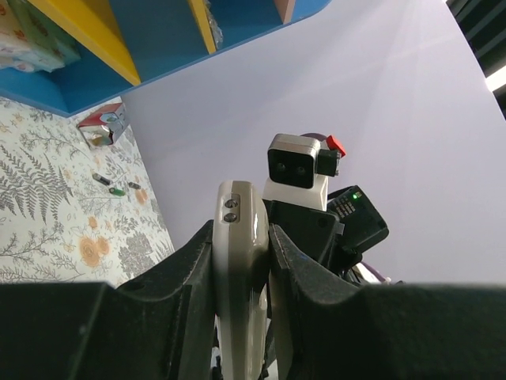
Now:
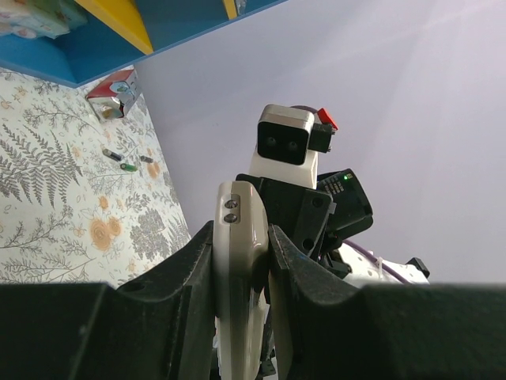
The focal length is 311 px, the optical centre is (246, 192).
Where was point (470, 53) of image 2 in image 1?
[428, 82]
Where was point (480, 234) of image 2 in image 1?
[457, 247]
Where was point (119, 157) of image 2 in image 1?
[108, 182]
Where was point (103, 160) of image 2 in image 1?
[92, 183]
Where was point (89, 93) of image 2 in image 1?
[80, 122]
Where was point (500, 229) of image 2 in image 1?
[475, 241]
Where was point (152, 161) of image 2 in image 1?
[139, 187]
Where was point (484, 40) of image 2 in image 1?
[439, 71]
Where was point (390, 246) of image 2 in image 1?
[374, 263]
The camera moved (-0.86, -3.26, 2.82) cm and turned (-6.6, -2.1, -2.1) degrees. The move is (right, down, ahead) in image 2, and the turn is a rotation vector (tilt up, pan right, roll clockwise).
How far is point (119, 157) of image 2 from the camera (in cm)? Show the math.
Same point in image 1: (108, 182)
Lens distortion: small
Without the rotation = (108, 182) rotated by (6.6, 2.1, 2.1) degrees = (121, 141)
Disparity in y = 141 − 157 = -16 px
Pixels from centre = 141 − 192 = -51 px
Depth = (focal length × move down − pixels from centre × move ahead) / disparity = (311 × (-3.26) − (-51) × 2.82) / (-16) = (-1013.86 − (-143.82)) / (-16) = -870.04 / (-16) = 54.4 cm
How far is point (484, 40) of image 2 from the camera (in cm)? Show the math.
Same point in image 1: (439, 71)
Lens distortion: small
Without the rotation = (439, 71) rotated by (6.6, 2.1, 2.1) degrees = (472, 32)
Disparity in x = 472 − 484 = -12 px
Pixels from centre = 472 − 246 = 226 px
Depth = (focal length × move right − pixels from centre × move ahead) / disparity = (311 × (-0.86) − 226 × 2.82) / (-12) = (-267.46 − 637.32) / (-12) = -904.78 / (-12) = 75.4 cm
